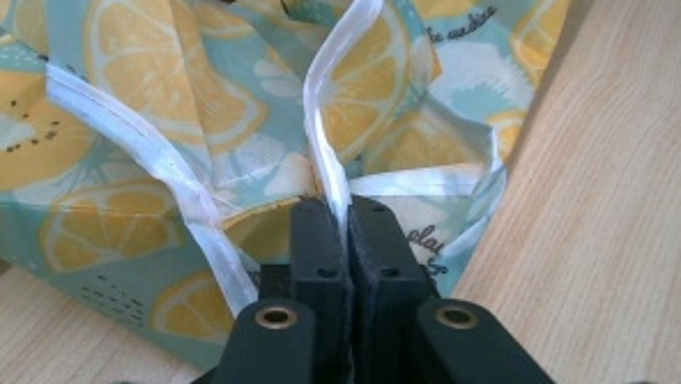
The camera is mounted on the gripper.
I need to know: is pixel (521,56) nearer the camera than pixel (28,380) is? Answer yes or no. No
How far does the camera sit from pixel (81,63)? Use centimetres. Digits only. 10.9
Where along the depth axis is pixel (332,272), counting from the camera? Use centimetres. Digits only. 8.1
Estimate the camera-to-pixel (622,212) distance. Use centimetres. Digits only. 17.9
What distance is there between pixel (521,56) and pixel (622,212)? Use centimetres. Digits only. 6.6
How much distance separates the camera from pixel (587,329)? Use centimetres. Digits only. 15.4
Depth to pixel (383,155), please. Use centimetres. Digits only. 14.9
